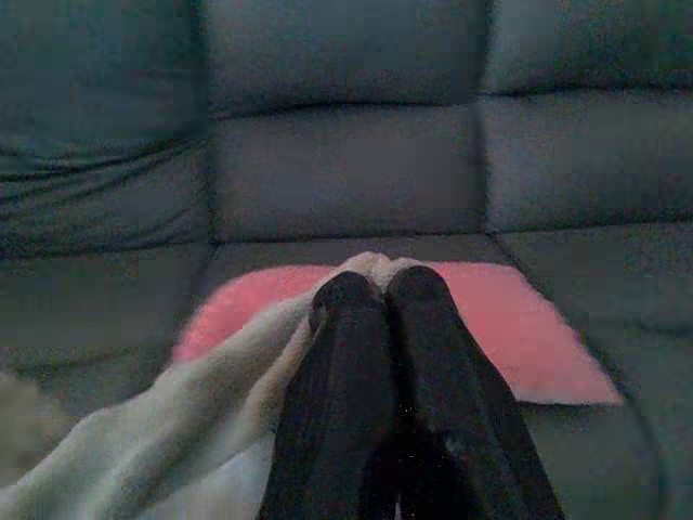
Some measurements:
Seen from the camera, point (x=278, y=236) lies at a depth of 31.9in.
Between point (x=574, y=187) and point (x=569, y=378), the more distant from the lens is point (x=574, y=187).
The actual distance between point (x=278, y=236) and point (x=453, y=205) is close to 13.1in.
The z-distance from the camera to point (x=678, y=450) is 16.5in.
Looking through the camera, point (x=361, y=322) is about 2.8in away.
